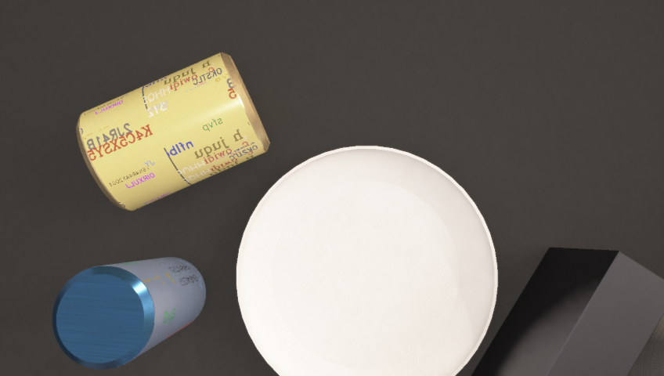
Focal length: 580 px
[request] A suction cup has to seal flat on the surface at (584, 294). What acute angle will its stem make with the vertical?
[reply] 90°
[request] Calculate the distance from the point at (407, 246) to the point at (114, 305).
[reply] 0.214 meters
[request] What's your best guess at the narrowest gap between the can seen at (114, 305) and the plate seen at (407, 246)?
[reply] 0.025 meters
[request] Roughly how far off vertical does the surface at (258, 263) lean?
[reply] 65°
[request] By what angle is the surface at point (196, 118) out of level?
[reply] 11°
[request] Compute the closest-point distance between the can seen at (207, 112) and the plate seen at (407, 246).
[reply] 0.021 meters
